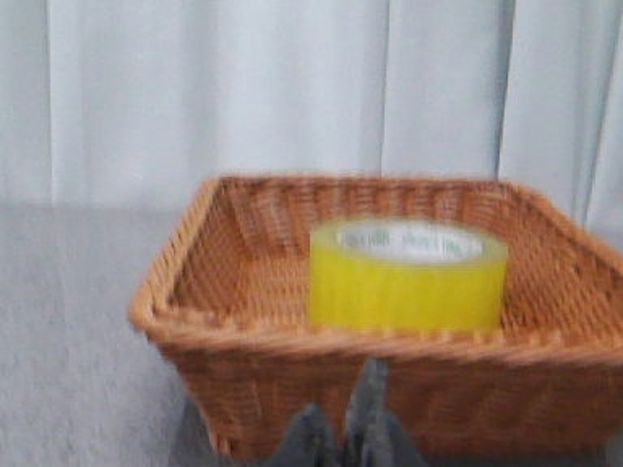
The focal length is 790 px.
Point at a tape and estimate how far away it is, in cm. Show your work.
Pixel: (385, 274)
Edge pixels: (310, 274), (503, 274)
Span in pixels = 503 - 310 = 193 px
Real span ≈ 10.2 cm
Depth = focal length · real span / span in pixels = 790 · 10.2 / 193 = 41.8 cm
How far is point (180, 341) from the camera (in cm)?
28.8
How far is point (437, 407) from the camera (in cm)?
31.4
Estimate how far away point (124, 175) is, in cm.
77.1
